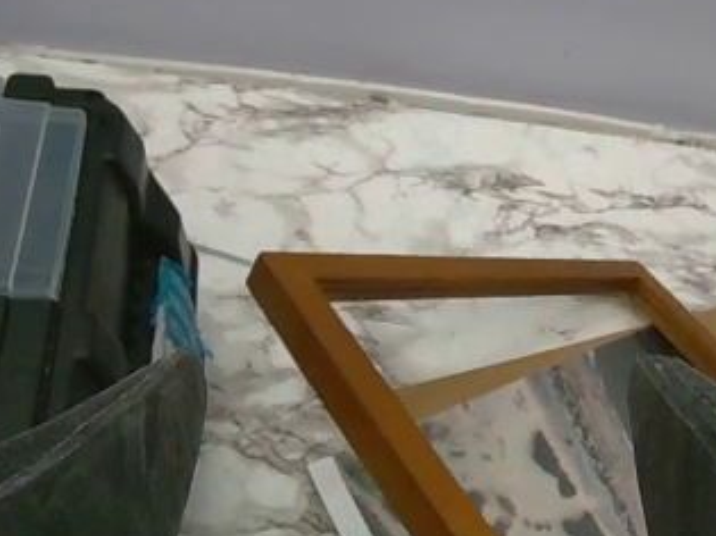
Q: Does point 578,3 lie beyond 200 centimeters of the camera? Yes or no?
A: No.
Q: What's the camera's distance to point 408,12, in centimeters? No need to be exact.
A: It's roughly 71 centimeters from the lens.
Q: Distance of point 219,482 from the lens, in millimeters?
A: 524 millimeters, roughly.
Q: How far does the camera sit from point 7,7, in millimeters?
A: Its depth is about 732 millimeters.
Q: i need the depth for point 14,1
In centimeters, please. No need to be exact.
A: 73 centimeters, roughly.
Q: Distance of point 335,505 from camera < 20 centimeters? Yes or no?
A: No.
